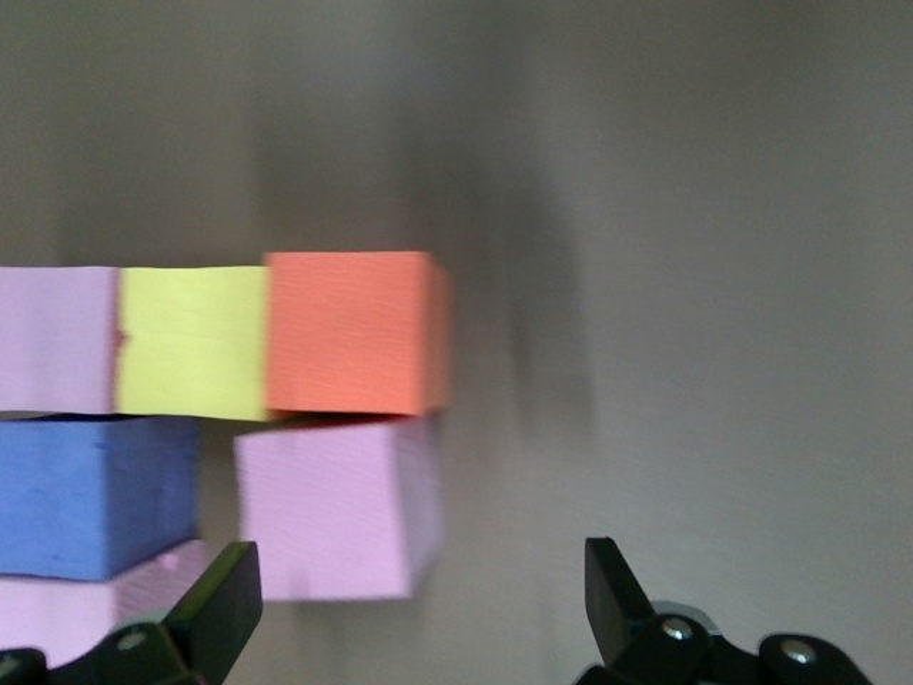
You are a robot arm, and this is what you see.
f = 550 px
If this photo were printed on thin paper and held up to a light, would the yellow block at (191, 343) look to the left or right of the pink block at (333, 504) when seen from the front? left
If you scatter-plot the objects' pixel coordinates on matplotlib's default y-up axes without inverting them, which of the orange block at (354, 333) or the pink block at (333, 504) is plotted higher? the pink block
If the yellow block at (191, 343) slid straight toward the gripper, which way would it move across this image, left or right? right
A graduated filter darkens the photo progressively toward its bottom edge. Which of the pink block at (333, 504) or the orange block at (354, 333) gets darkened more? the pink block
